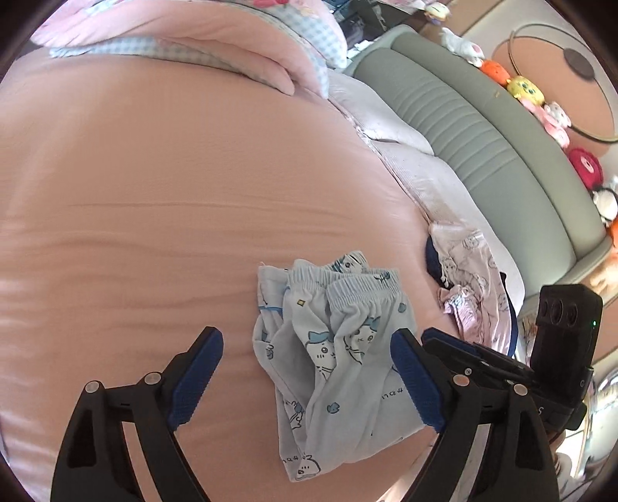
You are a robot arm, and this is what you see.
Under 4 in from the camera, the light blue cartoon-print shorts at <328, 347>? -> Nope
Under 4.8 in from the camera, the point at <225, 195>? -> Nope
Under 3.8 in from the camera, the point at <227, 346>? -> Nope
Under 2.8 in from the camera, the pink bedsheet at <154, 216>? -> Nope
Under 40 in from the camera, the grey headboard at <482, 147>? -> Yep
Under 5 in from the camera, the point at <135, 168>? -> Nope
